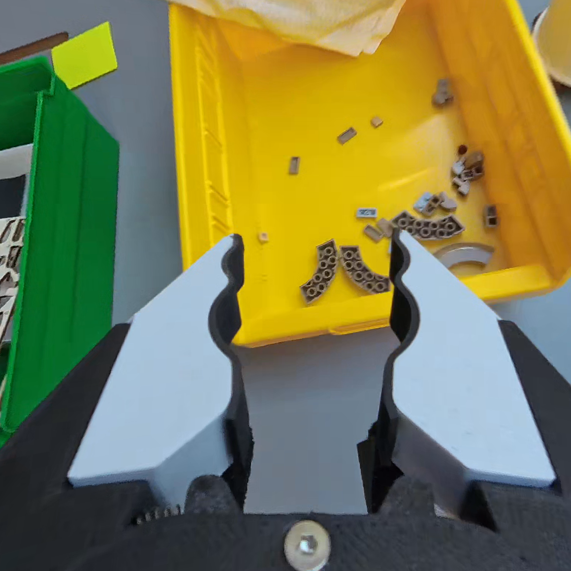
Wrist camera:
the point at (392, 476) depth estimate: 259 mm
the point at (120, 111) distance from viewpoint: 429 mm
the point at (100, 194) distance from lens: 374 mm
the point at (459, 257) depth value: 274 mm
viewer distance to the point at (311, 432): 292 mm
